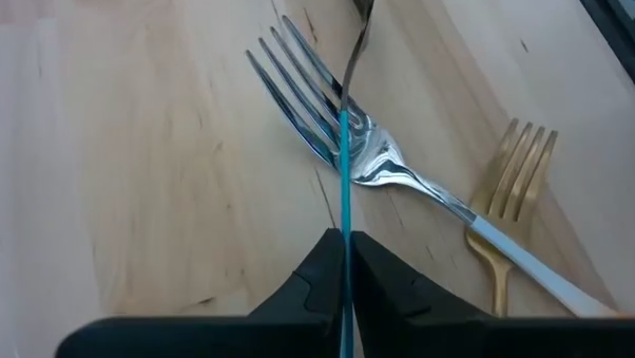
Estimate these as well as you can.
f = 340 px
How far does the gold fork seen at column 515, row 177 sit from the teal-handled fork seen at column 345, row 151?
6.3 centimeters

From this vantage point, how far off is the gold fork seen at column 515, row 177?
12.3 centimeters

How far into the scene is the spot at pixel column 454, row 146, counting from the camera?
12.4 centimeters

